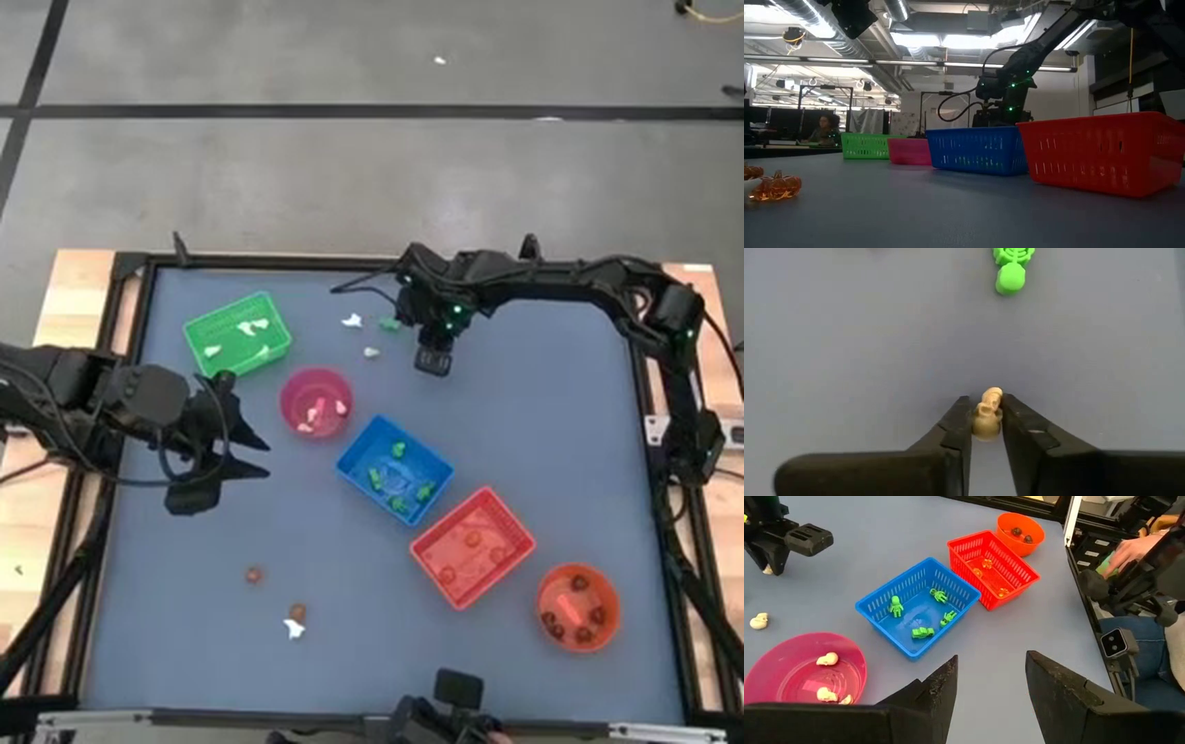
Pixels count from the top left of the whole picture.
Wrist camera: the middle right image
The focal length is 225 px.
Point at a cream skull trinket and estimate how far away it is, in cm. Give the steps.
Pixel: (986, 413)
Endpoints: (985, 440), (991, 387)
Size in the image = sqrt((991 - 985)^2 + (440 - 387)^2) = 53 px
Real size ≈ 2.4 cm
Depth = focal length * real size / size in the image = 225 * 2.4 / 53 = 10.2 cm
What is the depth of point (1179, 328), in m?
0.11
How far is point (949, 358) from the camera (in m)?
0.10
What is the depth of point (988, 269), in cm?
10.0
